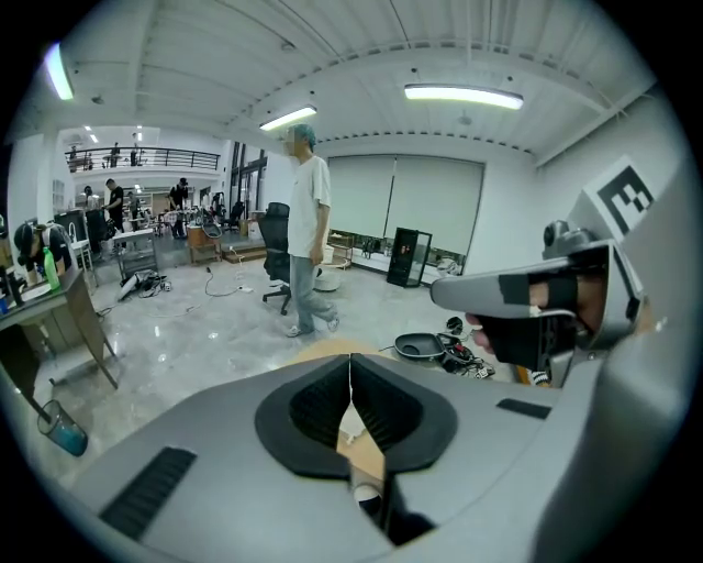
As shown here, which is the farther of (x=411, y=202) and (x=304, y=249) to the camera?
(x=411, y=202)

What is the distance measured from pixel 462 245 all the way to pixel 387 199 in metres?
1.717

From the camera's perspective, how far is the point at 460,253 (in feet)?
8.926

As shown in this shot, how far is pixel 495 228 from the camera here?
2.306m

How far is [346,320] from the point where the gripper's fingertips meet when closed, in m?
1.632

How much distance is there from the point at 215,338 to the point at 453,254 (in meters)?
3.578

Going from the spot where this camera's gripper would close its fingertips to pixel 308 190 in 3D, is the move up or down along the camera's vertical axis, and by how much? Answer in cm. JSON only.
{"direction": "up", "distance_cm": 59.8}

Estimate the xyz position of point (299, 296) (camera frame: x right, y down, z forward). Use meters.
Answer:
(-0.380, 0.136, 1.180)

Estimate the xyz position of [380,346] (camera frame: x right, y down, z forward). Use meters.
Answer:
(0.257, 0.605, 1.375)

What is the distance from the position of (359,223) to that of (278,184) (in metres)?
2.726

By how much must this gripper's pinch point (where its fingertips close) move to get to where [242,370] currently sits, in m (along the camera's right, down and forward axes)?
(-0.751, 0.577, 0.817)

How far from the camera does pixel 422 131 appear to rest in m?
2.243

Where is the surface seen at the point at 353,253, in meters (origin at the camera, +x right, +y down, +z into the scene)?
(0.042, -0.530, 3.584)

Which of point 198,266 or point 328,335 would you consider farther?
point 198,266

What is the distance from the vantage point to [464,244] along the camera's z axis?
267.0 centimetres

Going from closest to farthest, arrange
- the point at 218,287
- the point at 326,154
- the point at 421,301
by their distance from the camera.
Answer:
the point at 218,287 → the point at 421,301 → the point at 326,154

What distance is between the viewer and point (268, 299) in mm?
1807

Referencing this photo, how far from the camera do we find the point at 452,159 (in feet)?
7.956

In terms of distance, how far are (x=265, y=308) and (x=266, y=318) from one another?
179mm

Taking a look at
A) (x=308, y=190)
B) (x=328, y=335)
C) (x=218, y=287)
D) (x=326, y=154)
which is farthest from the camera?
(x=326, y=154)

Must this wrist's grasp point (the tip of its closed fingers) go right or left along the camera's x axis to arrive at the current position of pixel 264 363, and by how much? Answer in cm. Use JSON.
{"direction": "left", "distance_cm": 62.8}

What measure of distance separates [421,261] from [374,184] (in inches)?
73.57

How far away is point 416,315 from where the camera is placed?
1.968m

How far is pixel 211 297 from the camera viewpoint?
1.613 m

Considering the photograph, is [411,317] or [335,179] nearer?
[411,317]

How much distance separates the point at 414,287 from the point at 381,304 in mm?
1045

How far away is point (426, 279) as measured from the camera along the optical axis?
9.652ft
